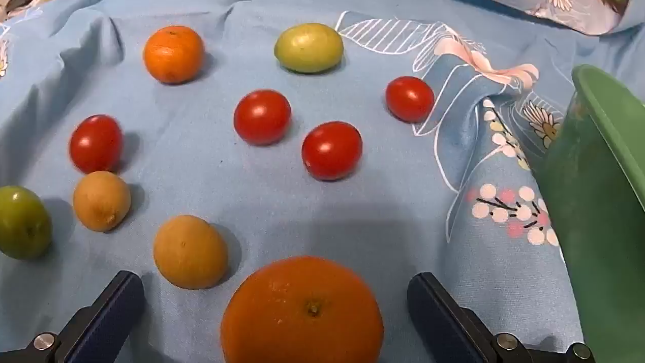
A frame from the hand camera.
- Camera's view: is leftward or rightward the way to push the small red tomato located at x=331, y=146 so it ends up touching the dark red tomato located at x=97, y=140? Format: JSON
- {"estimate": "leftward"}
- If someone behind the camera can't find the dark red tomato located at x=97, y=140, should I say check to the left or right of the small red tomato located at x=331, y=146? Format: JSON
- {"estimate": "left"}
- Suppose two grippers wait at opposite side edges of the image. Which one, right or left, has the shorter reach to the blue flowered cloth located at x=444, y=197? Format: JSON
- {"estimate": "right"}
